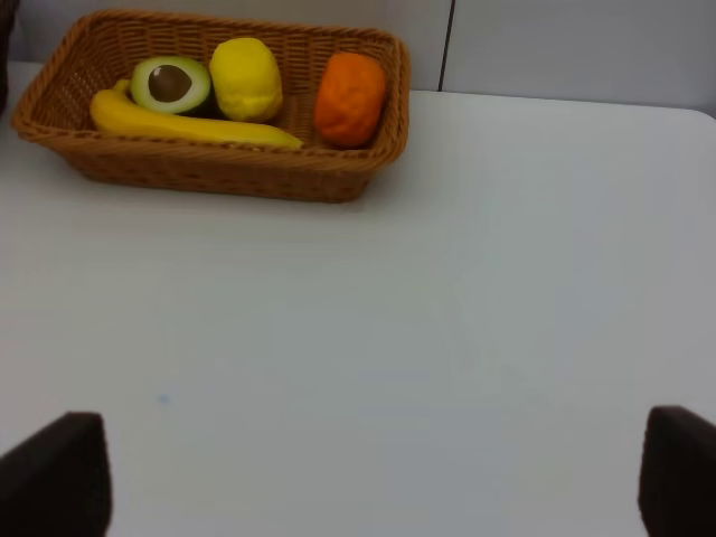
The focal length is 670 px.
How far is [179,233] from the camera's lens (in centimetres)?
52.8

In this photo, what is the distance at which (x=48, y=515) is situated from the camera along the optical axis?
3.88 inches

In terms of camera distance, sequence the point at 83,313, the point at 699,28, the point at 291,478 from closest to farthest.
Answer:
the point at 291,478 < the point at 83,313 < the point at 699,28

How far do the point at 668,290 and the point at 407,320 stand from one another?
200 millimetres

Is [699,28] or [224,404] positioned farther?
[699,28]

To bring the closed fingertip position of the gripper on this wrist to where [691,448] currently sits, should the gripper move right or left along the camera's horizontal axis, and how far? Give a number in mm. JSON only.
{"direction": "right", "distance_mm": 45}

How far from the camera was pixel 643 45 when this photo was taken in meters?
0.633

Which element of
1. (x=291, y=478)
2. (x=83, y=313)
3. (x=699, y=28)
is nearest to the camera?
(x=291, y=478)

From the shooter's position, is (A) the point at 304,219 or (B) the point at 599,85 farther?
(B) the point at 599,85

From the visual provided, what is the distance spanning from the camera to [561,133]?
64.2 cm

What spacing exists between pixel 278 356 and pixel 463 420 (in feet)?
0.422

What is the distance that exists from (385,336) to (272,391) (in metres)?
0.088

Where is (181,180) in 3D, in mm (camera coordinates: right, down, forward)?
(-141, -73, 541)

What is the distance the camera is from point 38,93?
521 mm

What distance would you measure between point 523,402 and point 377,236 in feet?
0.576

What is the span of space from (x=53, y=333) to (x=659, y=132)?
1.826 ft

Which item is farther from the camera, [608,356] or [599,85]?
[599,85]

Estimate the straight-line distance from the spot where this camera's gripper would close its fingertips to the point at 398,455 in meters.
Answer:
0.298

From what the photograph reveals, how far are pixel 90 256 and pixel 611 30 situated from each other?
1.622 ft

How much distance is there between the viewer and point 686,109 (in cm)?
67.9

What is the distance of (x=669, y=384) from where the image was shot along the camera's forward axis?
45.0 centimetres

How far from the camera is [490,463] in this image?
40.6cm

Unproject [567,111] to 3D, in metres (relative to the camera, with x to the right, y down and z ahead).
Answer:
(0.207, -0.159, 0.668)

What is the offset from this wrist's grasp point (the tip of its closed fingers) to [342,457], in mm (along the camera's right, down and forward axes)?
(-13, 80, 285)

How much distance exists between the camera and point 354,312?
481 mm

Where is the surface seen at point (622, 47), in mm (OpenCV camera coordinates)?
(247, -210, 635)

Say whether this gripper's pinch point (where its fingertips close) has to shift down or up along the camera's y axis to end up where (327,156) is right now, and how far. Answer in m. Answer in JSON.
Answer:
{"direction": "up", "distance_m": 0.116}
